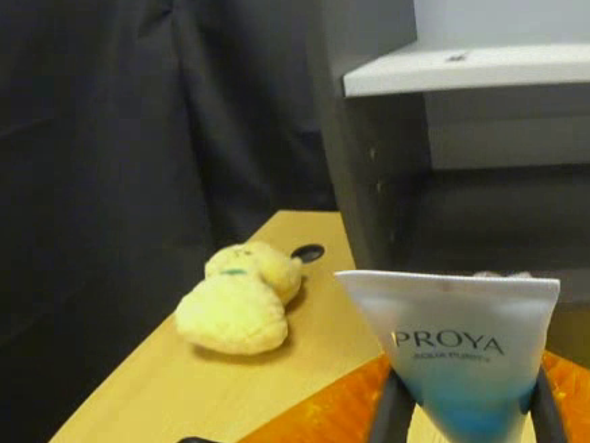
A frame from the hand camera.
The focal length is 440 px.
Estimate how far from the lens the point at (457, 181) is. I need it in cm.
49.8 cm
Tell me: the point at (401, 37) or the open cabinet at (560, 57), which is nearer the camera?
The open cabinet at (560, 57)
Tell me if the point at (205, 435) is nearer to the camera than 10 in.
No
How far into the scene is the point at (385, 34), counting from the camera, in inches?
14.3 in
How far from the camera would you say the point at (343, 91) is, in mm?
293 mm
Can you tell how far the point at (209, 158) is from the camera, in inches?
37.1 in
